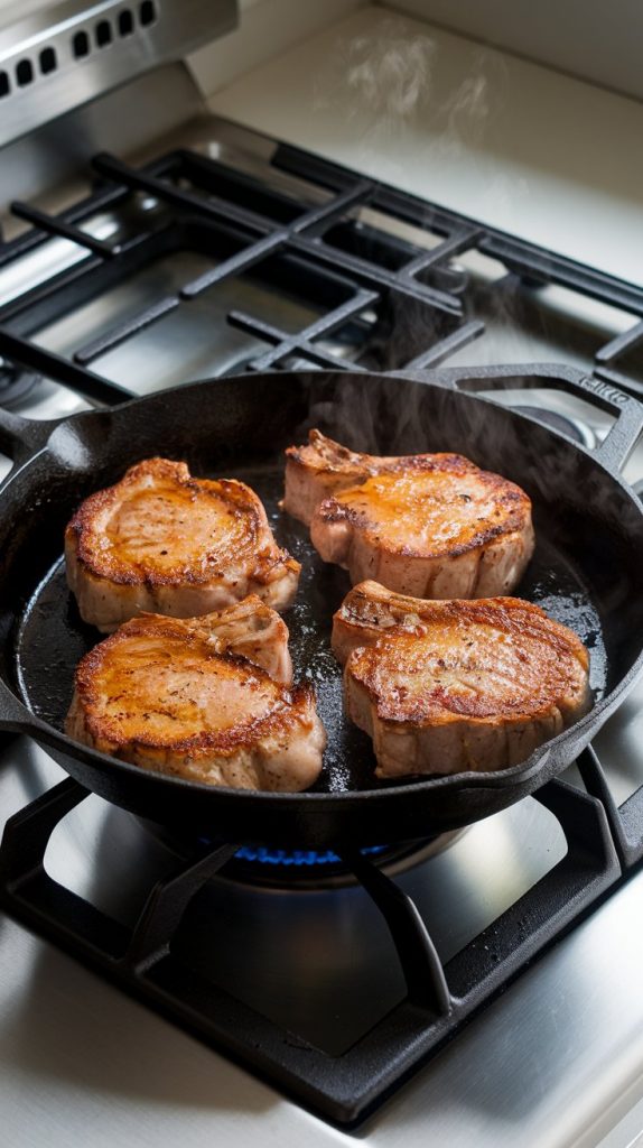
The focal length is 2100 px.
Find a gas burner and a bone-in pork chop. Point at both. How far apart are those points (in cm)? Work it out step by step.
Gas burner: at (303, 861), depth ≈ 94.3 cm
Bone-in pork chop: at (456, 678), depth ≈ 96.1 cm
Offset in the image plane ≈ 10.7 cm
Depth offset = 96.1 − 94.3 = 1.8 cm
Distance = √(offset in the image plane² + depth offset²) = √(10.7² + 1.8²) = 10.9 cm
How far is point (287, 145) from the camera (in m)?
1.407
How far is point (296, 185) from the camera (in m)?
1.408
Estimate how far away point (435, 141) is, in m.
1.425
